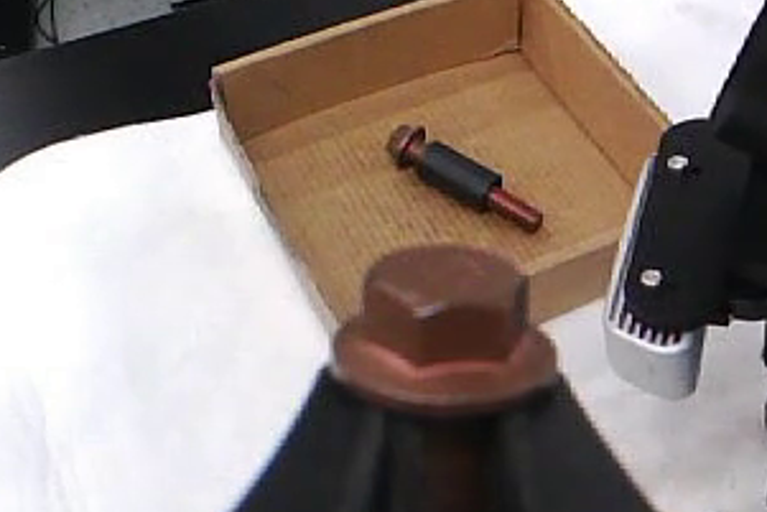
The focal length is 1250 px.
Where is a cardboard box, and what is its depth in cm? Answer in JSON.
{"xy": [490, 62], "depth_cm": 59.5}
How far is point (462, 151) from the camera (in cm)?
55.2
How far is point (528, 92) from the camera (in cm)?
58.1
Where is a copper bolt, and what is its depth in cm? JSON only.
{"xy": [444, 347], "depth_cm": 10.5}
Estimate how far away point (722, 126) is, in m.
0.322
